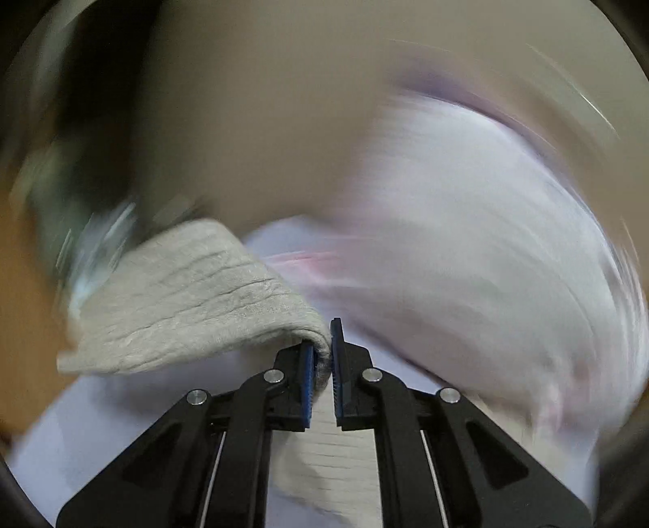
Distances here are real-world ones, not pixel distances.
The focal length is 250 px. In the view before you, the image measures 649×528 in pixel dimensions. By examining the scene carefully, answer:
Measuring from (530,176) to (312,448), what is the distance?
1.181ft

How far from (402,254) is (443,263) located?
1.70 inches

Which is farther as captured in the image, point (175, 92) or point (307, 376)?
point (175, 92)

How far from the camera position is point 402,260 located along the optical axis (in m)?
0.244

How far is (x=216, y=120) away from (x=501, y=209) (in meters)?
0.511

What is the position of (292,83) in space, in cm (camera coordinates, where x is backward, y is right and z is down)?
(-34.3, -5.2, -31.0)

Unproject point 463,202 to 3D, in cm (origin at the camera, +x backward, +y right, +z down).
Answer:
(-21.9, 14.2, -6.4)

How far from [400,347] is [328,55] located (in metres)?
0.446

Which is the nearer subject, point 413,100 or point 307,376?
point 307,376

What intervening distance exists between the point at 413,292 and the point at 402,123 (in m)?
0.194

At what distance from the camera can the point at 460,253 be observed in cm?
22.3

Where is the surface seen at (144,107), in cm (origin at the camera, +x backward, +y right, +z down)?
(-36.2, -39.5, -34.7)

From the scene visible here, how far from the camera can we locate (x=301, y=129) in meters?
0.386

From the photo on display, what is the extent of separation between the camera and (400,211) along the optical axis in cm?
24.2

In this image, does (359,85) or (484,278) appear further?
(359,85)

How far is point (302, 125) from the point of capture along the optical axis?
38.0 centimetres

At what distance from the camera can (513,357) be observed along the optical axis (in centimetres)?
22.7

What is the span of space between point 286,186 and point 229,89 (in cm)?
23.6

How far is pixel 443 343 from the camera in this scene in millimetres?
248

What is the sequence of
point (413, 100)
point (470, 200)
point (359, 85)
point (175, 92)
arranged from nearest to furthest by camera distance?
point (470, 200)
point (413, 100)
point (359, 85)
point (175, 92)

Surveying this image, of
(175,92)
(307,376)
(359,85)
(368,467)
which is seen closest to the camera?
(307,376)

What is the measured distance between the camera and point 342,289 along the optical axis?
28.6 cm

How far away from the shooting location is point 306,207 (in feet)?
1.510
